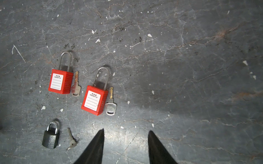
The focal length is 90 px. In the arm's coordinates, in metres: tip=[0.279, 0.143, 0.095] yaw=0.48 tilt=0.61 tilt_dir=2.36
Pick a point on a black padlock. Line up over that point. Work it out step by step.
Black padlock: pixel (50, 138)
Spot straight below the gripper: (133, 114)
Gap right in the image ≈ -0.178 m
Gap up in the image ≈ -0.053 m
Image right, in the arm's axes = (cos(yaw), sin(yaw)) = (cos(0.48), sin(0.48)) = (0.887, 0.462)
Image up, in the arm's axes = (-sin(yaw), cos(yaw)) = (-0.462, 0.887)
Move = gap right × image right + gap up × image up = -0.178 × (0.887, 0.462) + (-0.053) × (-0.462, 0.887) = (-0.133, -0.129) m
Target = tip + move = (0.279, 0.143) + (-0.133, -0.129) = (0.146, 0.014) m
Length of the move = √((-0.133)² + (-0.129)²) = 0.185 m
Lined up before moving (within 0.02 m)? 0.185 ≥ 0.02, so no
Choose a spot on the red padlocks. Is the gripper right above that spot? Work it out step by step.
Red padlocks: pixel (60, 81)
Spot straight below the gripper: (133, 114)
Gap right in the image ≈ -0.150 m
Gap up in the image ≈ 0.062 m
Image right, in the arm's axes = (cos(yaw), sin(yaw)) = (cos(0.48), sin(0.48)) = (0.887, 0.462)
Image up, in the arm's axes = (-sin(yaw), cos(yaw)) = (-0.462, 0.887)
Move = gap right × image right + gap up × image up = -0.150 × (0.887, 0.462) + 0.062 × (-0.462, 0.887) = (-0.162, -0.014) m
Target = tip + move = (0.279, 0.143) + (-0.162, -0.014) = (0.117, 0.129) m
Length of the move = √((-0.162)² + (-0.014)²) = 0.163 m
Lined up (within 0.02 m)? 0.163 ≥ 0.02, so no
